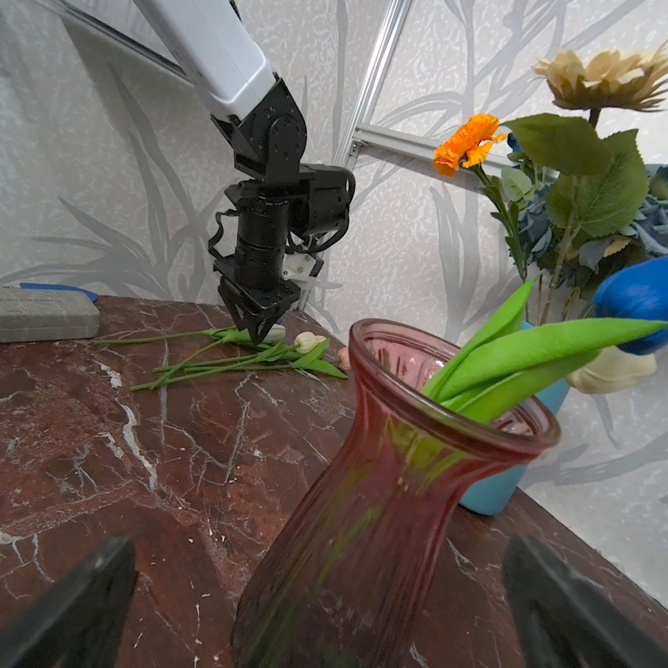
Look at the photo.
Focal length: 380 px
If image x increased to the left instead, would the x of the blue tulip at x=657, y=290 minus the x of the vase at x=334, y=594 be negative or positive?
negative

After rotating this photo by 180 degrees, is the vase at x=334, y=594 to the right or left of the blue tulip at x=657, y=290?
right

